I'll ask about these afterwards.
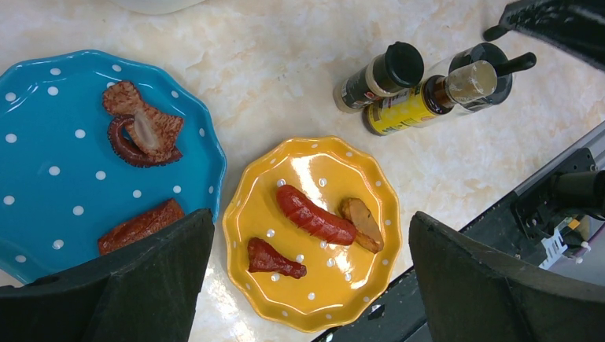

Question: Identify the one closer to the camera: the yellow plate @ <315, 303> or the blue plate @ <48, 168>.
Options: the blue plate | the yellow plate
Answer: the blue plate

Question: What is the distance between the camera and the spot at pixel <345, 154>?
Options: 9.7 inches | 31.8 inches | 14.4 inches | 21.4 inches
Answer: 14.4 inches

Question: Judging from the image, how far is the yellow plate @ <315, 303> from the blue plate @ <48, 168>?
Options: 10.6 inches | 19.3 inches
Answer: 10.6 inches

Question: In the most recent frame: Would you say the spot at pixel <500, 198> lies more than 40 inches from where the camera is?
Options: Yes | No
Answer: No

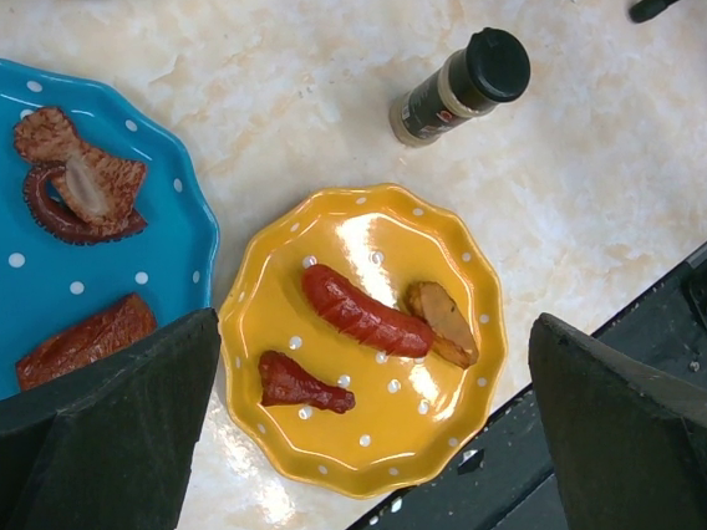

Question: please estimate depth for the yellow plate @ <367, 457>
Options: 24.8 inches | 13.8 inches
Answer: 13.8 inches

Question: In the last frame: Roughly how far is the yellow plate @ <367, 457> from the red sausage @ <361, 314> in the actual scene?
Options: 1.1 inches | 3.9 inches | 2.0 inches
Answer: 3.9 inches

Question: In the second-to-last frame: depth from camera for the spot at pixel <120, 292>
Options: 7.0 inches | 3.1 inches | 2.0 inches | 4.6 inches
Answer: 3.1 inches

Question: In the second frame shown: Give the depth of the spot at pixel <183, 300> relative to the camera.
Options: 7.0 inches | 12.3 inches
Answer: 12.3 inches

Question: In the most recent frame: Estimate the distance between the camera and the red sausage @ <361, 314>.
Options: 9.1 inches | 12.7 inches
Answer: 12.7 inches

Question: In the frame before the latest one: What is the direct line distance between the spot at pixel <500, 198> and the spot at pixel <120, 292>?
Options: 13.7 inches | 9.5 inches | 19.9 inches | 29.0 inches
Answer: 19.9 inches

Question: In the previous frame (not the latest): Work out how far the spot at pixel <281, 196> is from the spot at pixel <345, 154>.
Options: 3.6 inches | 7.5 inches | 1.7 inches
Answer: 3.6 inches

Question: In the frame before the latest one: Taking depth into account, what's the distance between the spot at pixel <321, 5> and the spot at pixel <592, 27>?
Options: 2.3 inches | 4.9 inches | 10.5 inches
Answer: 10.5 inches

